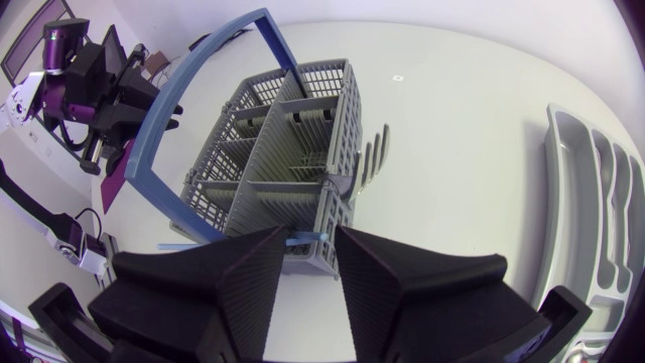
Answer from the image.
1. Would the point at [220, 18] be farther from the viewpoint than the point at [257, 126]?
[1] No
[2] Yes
[2] Yes
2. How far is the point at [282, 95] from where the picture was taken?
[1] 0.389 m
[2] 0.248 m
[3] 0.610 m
[2] 0.248 m
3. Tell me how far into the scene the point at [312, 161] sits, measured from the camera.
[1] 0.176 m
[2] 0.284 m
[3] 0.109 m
[2] 0.284 m
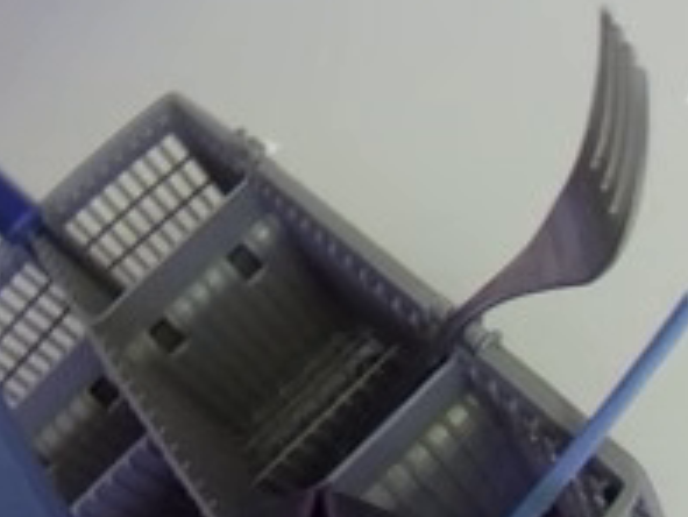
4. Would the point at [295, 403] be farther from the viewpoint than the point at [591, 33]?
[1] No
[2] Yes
[1] No
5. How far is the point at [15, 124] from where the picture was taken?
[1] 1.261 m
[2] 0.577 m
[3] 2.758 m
[2] 0.577 m
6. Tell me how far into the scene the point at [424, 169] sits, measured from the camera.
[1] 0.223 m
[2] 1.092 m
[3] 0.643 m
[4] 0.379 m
[4] 0.379 m
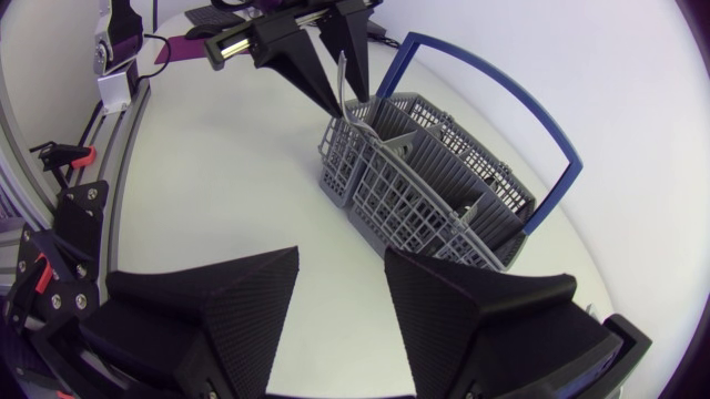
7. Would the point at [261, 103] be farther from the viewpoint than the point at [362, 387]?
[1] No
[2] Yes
[2] Yes
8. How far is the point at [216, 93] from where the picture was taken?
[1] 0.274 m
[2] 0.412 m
[2] 0.412 m
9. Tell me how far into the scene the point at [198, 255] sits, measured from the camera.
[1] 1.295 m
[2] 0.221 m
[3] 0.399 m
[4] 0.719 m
[2] 0.221 m
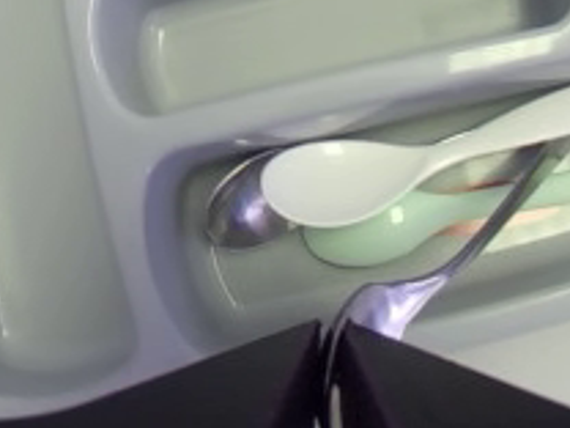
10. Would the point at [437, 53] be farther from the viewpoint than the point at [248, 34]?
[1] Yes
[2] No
[2] No
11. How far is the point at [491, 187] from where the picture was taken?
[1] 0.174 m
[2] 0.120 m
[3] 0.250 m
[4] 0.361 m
[1] 0.174 m
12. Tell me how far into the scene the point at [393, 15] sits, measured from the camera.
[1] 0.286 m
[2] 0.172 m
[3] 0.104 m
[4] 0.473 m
[2] 0.172 m
